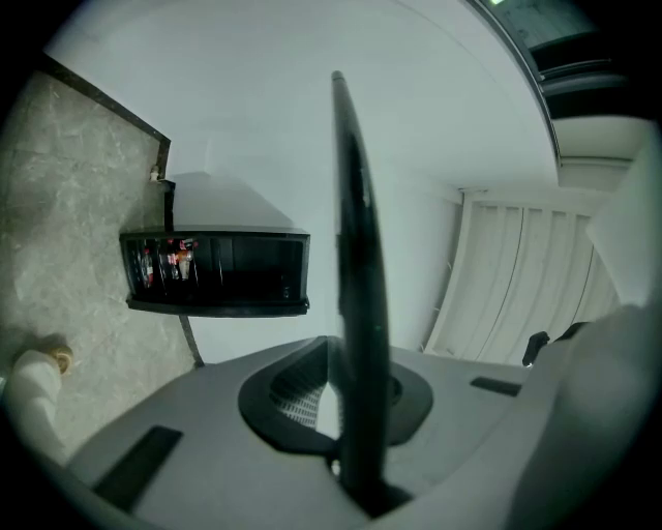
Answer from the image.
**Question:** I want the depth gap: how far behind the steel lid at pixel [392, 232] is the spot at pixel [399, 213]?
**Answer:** This photo doesn't show any steel lid.

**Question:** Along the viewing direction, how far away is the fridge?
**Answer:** 86.7 cm.

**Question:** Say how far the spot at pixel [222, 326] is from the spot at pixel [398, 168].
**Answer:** 188.4 cm.

